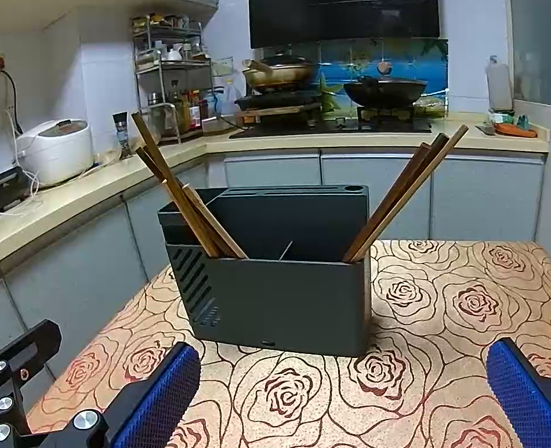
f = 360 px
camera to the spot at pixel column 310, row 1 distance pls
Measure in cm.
136.2 cm.
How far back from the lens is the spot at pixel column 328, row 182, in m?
Estimated at 1.190 m.
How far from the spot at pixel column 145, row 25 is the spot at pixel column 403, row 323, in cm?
Roughly 151.4 cm.
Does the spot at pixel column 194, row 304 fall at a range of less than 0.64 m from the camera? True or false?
True.
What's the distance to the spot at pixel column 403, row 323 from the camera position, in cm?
About 38.2 cm.
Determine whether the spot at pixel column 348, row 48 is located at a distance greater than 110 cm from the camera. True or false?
True.
